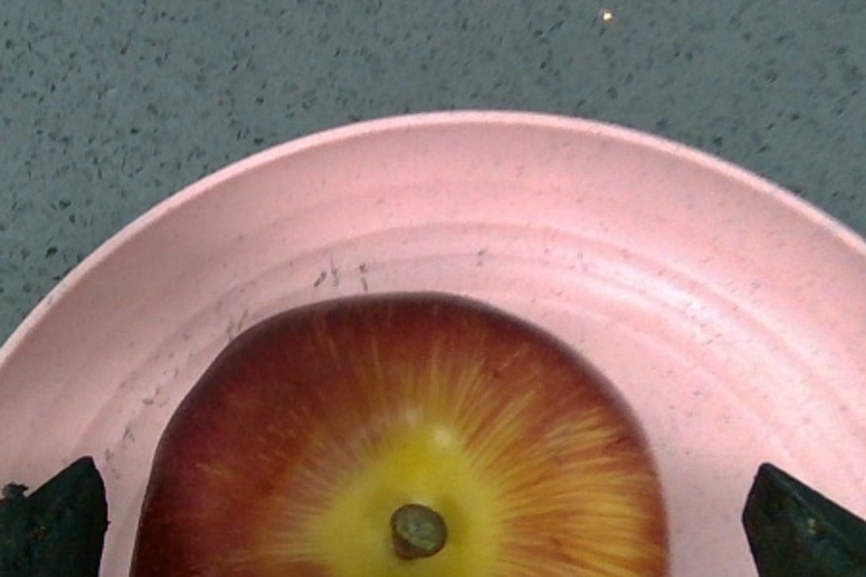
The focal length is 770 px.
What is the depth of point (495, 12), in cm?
20.6
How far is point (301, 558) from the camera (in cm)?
8.7
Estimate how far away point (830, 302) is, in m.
0.159
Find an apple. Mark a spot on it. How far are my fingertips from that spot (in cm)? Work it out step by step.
Where the fingertips would meet: at (423, 490), depth ≈ 10.2 cm
Apple: at (399, 574), depth ≈ 8.6 cm
Ahead = object depth - fingertip depth = 8.6 - 10.2 = -1.6 cm
Right of the fingertips ≈ -0.4 cm
Down from the fingertips ≈ 0.7 cm
Straight-line distance = sqrt(ahead^2 + right^2 + down^2) = sqrt((-1.6)^2 + (-0.4)^2 + 0.7^2) = 1.8 cm
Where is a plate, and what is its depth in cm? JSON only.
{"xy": [759, 337], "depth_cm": 16.5}
